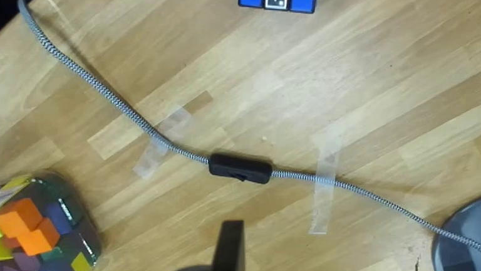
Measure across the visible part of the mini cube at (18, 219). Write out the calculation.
Physical size ≈ 2.9 cm
Edges: (10, 203), (25, 233)
Size in pixels = √((25 − 10)² + (233 − 203)²) = 34 px
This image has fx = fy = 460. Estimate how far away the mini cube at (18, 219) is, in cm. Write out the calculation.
Depth = focal length × physical size / size in pixels = 460 × 2.9 / 34 = 39.2 cm
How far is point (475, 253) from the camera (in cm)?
45.6
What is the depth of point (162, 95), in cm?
42.0
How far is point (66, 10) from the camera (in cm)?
39.6
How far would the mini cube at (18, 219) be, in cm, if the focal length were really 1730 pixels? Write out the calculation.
Depth = focal length × physical size / size in pixels = 1730 × 2.9 / 34 = 147.6 cm
